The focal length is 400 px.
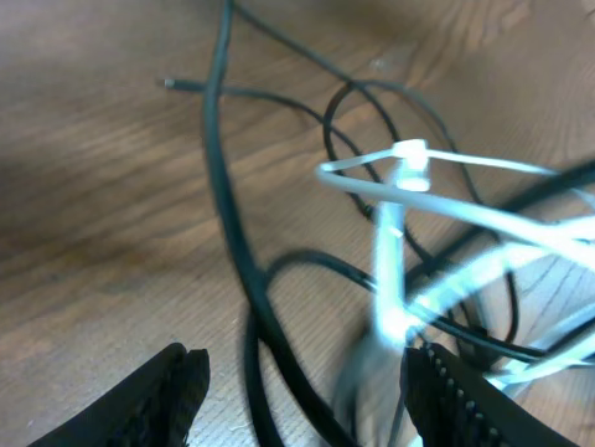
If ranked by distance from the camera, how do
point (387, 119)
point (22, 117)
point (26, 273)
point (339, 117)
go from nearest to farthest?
point (26, 273)
point (22, 117)
point (339, 117)
point (387, 119)

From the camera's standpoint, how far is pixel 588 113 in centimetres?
56.6

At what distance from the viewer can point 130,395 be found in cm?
6.8

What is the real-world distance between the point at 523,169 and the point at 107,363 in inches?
17.72

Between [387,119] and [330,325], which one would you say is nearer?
[330,325]

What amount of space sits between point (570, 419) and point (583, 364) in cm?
6.1

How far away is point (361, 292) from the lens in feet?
1.002

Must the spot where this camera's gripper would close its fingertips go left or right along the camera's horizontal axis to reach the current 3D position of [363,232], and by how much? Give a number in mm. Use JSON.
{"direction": "right", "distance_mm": 52}

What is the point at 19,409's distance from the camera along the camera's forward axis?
0.198m

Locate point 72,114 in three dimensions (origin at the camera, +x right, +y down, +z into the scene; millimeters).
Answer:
(-140, -68, 253)

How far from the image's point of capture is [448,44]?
18.21 inches

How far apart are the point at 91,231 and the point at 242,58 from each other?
0.589ft

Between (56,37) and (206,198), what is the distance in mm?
141

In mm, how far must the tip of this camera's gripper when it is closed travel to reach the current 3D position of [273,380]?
176

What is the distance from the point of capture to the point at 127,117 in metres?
0.268

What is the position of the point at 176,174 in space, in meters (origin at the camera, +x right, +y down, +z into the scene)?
(-0.080, -0.033, 0.271)

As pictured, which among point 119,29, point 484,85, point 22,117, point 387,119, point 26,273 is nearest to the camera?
point 26,273

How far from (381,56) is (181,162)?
242 millimetres

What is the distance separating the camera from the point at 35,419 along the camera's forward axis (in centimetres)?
20.0

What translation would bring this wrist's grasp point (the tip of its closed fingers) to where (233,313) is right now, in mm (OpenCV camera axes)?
(-42, 24, 163)

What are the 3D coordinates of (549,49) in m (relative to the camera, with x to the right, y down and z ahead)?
(0.369, -0.255, 0.575)

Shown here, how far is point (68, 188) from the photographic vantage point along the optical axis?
0.785 feet

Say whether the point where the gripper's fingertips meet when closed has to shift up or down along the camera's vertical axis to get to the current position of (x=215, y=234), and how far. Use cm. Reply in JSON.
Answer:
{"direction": "up", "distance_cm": 2.7}

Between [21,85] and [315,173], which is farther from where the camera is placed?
[315,173]

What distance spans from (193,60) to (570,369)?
0.441m

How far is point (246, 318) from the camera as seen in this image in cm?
26.1
